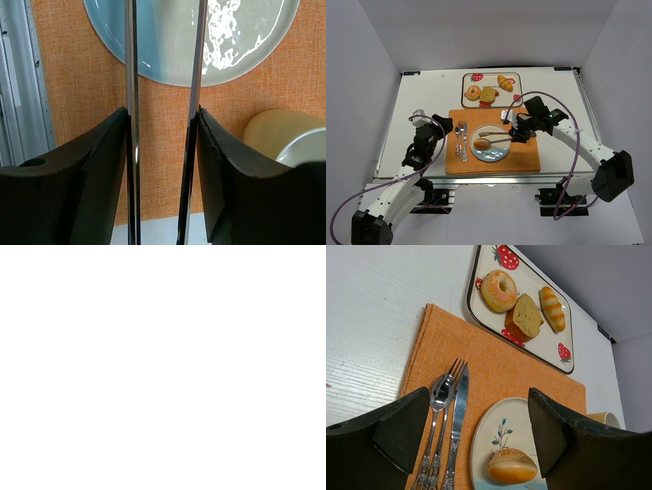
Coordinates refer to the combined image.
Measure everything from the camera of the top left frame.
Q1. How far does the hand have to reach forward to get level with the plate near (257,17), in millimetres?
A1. 138mm

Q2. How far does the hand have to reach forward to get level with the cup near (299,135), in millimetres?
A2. 9mm

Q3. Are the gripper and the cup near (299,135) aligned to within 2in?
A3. No

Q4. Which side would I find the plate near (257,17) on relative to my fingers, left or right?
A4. Right

